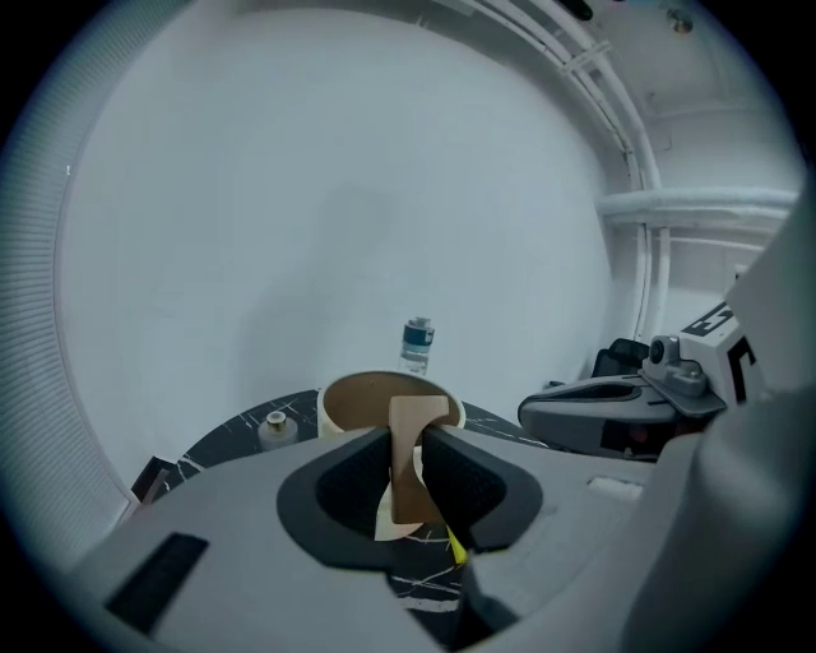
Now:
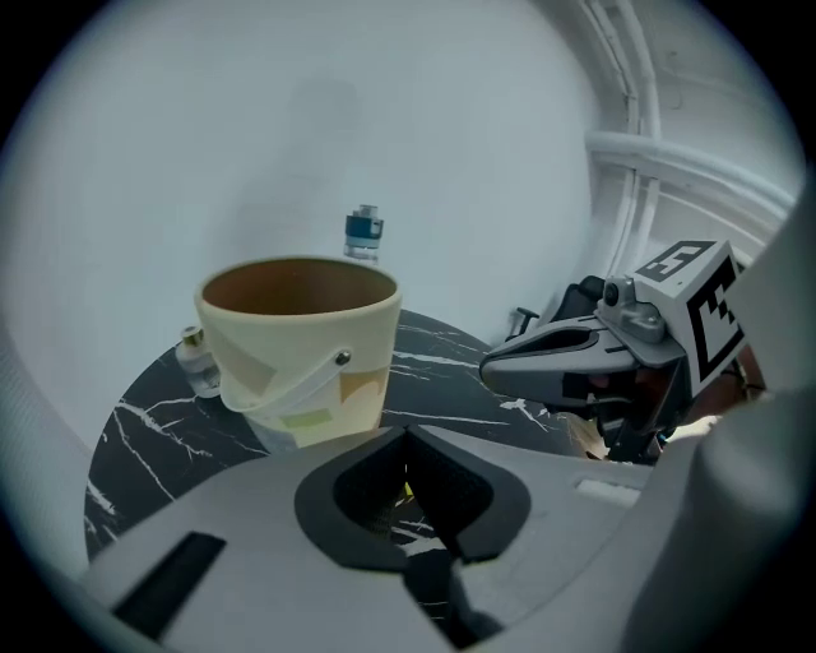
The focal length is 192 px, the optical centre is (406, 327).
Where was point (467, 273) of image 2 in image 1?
[499, 354]
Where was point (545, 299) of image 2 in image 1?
[577, 366]
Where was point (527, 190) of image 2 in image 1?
[548, 270]
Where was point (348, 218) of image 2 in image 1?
[406, 328]
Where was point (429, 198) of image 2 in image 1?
[463, 291]
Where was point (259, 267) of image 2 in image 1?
[346, 380]
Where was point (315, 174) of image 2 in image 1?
[369, 275]
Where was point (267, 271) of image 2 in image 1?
[351, 382]
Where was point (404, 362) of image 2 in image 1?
hidden
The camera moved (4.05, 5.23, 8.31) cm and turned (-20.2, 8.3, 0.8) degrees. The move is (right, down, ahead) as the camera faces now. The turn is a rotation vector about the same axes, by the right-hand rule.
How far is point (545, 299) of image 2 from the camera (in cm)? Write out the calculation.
In image 1: (577, 366)
Lens distortion: too large to triangulate
Depth ≈ 132.4 cm
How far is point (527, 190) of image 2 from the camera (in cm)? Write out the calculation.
In image 1: (548, 270)
Lens distortion: too large to triangulate
Depth ≈ 76.5 cm
